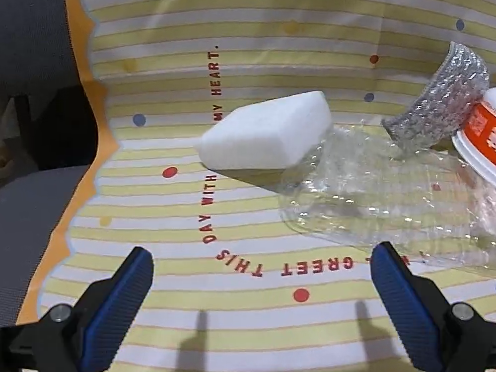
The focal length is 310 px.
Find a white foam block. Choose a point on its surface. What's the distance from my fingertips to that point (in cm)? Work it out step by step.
Where the fingertips would meet: pixel (260, 250), depth ≈ 13.1 cm
White foam block: pixel (271, 133), depth ≈ 23.0 cm
Forward = object depth - fingertip depth = 23.0 - 13.1 = 9.9 cm
Right of the fingertips ≈ 0.8 cm
Down from the fingertips ≈ -6.2 cm
Straight-line distance = √(forward² + right² + down²) = √(9.9² + 0.8² + (-6.2)²) = 11.7 cm
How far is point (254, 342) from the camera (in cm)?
15.7
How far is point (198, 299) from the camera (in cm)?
18.2
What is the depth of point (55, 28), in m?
0.23
